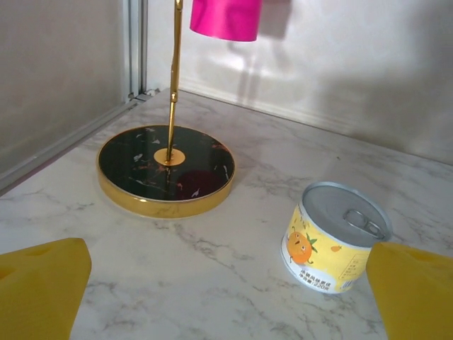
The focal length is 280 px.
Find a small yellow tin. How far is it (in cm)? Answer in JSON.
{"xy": [334, 237], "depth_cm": 20.0}
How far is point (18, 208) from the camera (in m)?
0.250
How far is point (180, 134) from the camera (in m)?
0.361
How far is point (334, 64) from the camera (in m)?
0.452
